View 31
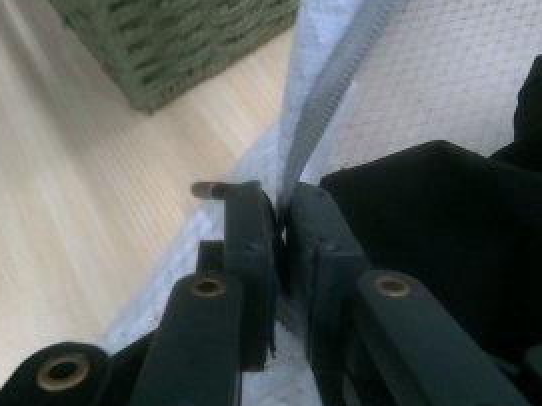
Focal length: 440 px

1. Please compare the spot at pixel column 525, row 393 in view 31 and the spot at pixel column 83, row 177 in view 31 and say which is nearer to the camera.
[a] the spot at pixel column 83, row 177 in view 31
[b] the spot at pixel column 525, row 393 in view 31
b
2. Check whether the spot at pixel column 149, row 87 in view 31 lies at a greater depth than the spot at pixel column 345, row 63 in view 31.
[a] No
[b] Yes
b
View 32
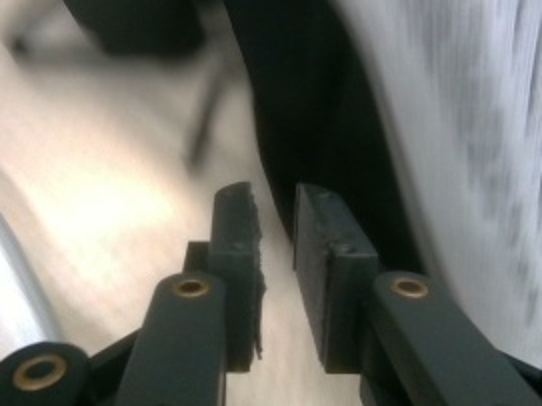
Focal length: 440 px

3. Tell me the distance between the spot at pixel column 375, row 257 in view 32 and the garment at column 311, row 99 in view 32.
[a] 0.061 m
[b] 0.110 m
b
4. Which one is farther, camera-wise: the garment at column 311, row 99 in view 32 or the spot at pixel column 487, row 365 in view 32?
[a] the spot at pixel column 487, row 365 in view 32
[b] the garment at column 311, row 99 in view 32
b
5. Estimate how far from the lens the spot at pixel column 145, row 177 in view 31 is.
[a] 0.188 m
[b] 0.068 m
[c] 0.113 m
a
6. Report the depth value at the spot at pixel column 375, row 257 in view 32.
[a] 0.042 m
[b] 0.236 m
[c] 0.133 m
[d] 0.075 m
d
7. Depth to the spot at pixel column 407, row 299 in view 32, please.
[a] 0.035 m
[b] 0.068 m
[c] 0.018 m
b
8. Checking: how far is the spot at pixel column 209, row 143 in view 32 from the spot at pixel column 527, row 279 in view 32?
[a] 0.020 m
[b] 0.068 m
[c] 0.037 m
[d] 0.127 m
d
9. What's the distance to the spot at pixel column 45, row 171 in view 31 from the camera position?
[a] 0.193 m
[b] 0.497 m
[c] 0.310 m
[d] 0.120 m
a
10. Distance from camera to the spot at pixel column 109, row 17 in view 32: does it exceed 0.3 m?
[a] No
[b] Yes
a
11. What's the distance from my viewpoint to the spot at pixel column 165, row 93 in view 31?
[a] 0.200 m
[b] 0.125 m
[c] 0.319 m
a
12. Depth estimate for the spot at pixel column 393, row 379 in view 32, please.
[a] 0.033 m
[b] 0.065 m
b
